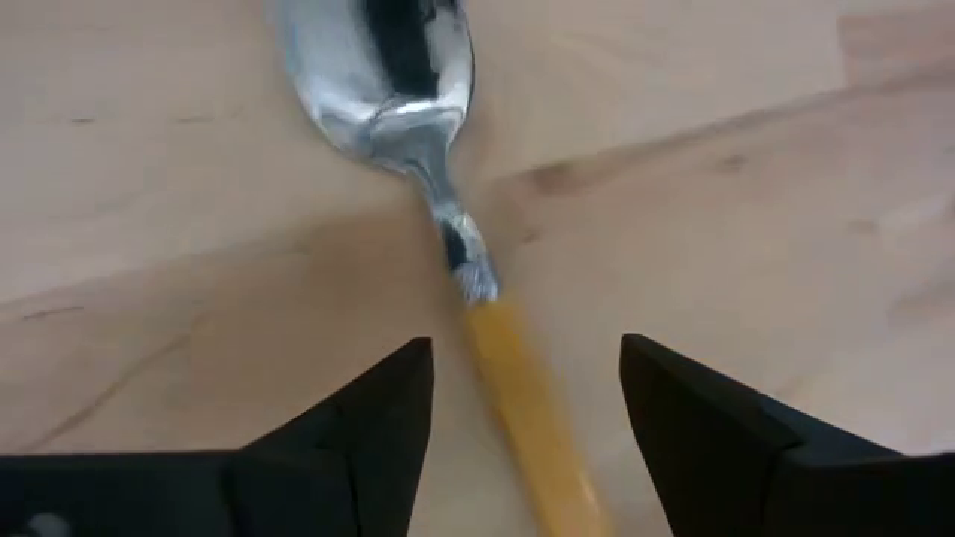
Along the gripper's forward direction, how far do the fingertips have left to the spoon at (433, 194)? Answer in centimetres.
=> 2.5 centimeters
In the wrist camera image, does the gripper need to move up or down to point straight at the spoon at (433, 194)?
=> up
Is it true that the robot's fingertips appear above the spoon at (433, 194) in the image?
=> no
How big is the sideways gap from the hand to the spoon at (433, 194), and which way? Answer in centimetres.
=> left: 2.3 centimeters
